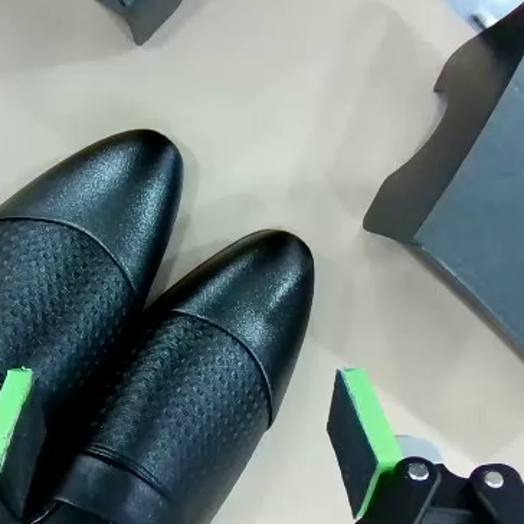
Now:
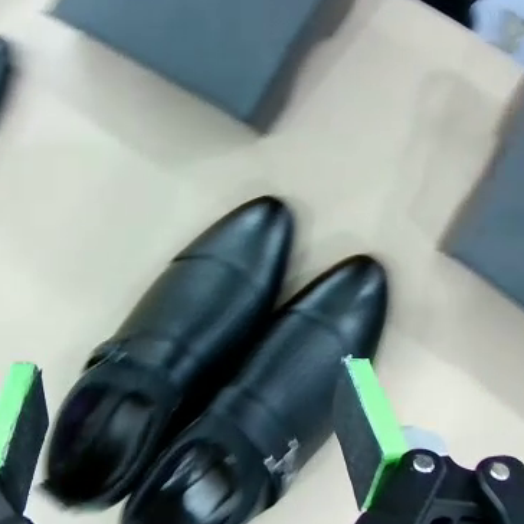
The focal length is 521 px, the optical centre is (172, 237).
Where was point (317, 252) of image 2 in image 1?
[202, 221]
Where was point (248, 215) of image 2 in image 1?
[112, 158]
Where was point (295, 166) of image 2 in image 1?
[178, 94]
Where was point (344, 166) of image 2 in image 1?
[247, 103]
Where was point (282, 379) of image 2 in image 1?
[171, 429]
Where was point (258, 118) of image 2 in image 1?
[141, 15]
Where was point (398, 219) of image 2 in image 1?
[315, 184]
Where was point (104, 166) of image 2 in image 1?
out of view
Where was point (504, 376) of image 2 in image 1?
[434, 395]
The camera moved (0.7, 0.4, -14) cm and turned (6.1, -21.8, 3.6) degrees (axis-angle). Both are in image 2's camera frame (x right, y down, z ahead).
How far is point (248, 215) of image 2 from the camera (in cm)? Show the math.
Match in image 1: (112, 158)
Lens distortion: small
Corrected for the turn = (112, 158) rotated by (-6.1, 21.8, -3.6) degrees = (310, 211)
Parallax in x = 310 - 248 = 62 px
Pixels from centre = 310 - 172 = 138 px
Depth = (focal length × move right - pixels from centre × move ahead) / parallax = (521 × 0.7 - 138 × (-14)) / 62 = (364.7 - (-1932)) / 62 = 2296.7 / 62 = 37.0 cm
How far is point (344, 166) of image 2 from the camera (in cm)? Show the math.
Match in image 1: (247, 103)
Lens distortion: too large to triangulate
Estimated depth ≈ 40.0 cm
